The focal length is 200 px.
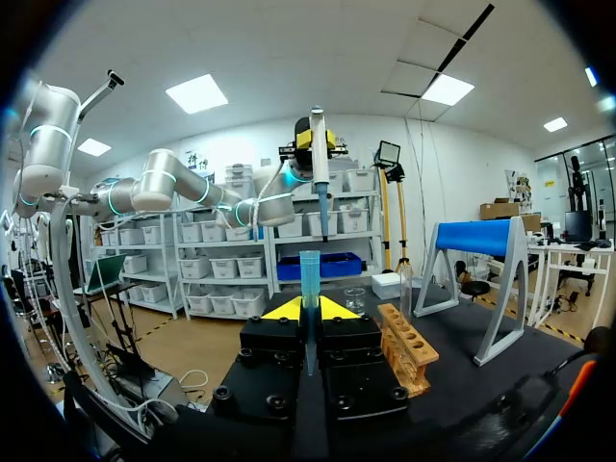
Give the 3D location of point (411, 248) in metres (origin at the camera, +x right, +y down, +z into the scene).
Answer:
(1.356, 0.317, 2.527)

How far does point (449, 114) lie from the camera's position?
2.285 m

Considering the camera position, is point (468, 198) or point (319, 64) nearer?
point (319, 64)

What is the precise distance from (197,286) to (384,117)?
3.636m

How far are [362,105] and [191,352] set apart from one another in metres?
3.465

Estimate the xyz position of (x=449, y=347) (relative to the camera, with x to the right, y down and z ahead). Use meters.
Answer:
(0.297, 0.264, 0.302)

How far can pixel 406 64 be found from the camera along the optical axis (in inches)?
56.95

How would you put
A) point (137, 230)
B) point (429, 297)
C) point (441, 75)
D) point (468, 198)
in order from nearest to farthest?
1. point (429, 297)
2. point (441, 75)
3. point (137, 230)
4. point (468, 198)

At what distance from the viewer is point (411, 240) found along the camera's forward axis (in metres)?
2.531

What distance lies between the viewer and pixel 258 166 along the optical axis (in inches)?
101.39

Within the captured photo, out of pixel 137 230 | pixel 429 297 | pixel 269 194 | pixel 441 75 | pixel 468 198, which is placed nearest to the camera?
pixel 269 194

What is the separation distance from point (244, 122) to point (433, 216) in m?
3.061

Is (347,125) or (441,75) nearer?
(441,75)

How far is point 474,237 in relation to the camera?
1.091 feet

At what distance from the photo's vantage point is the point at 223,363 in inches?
49.40

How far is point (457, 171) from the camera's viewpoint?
258.2cm

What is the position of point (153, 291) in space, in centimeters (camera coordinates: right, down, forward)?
(-222.5, 92.1, 209.5)

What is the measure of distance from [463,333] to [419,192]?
2.607 meters

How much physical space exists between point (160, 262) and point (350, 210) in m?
2.904

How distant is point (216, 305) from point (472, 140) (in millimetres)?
4744

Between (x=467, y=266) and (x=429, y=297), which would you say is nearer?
(x=429, y=297)

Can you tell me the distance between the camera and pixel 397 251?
2.501 m

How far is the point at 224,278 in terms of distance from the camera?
2.066 meters
